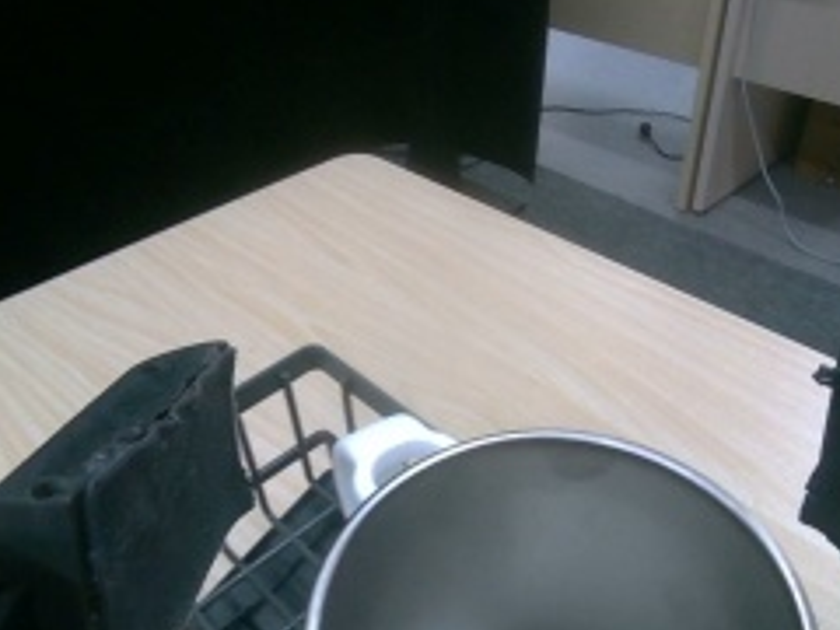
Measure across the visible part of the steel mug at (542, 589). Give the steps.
Actual size: about 8.5 cm
Opposite edges: (316, 589), (799, 589)
Apparent size = 799 - 316 = 483 px
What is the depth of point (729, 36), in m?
1.541
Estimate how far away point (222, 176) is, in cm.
109.0
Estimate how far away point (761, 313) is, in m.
1.518
